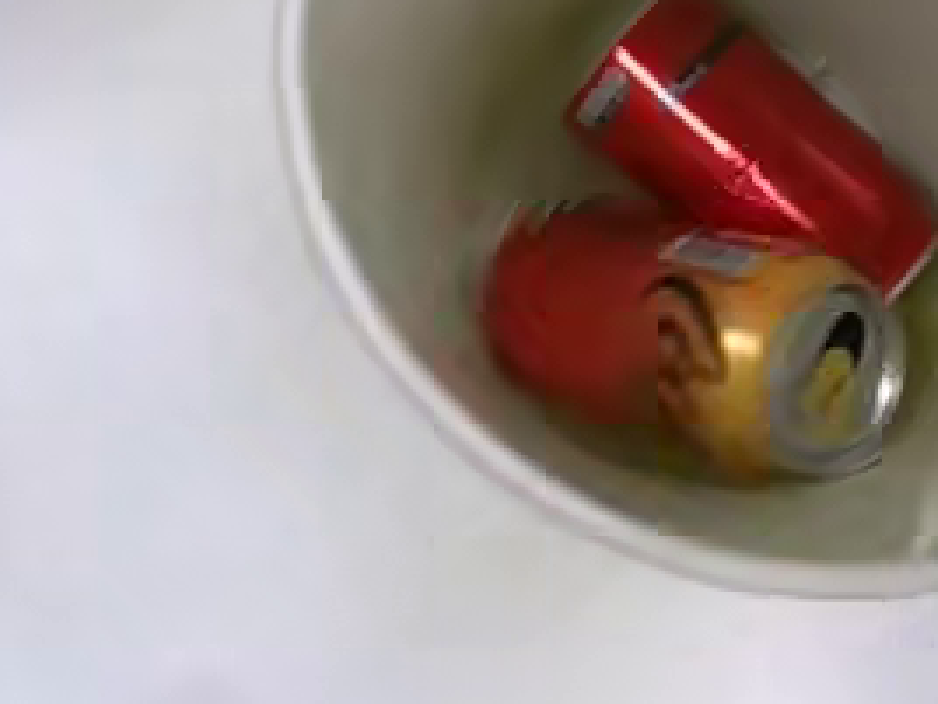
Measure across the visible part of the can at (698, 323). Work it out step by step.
Actual span ≈ 5.4 cm
Endpoints: (665, 424), (727, 238)
Apparent span = sqrt((727 - 665)^2 + (424 - 238)^2) = 196 px
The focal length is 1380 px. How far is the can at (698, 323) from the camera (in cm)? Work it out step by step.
Depth = focal length * actual span / apparent span = 1380 * 5.4 / 196 = 38.0 cm
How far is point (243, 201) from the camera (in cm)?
50.4
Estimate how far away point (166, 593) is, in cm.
47.3
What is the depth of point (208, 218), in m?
0.503
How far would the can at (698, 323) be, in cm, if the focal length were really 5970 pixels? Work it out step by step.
Depth = focal length * actual span / apparent span = 5970 * 5.4 / 196 = 164.5 cm
